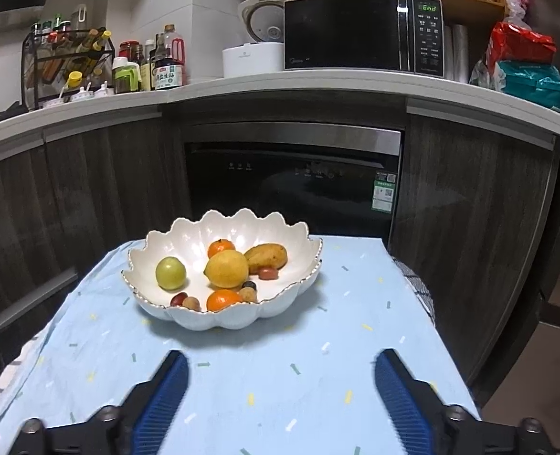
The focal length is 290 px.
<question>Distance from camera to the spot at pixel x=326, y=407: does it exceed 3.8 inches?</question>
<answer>Yes</answer>
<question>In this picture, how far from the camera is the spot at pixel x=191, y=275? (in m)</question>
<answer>0.453</answer>
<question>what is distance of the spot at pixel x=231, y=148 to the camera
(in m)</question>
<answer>0.739</answer>
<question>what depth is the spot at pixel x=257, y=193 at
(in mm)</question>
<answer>752</answer>
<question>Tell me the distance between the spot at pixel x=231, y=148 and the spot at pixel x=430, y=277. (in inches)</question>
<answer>22.7</answer>
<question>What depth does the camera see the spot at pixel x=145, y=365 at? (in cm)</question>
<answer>28.5</answer>
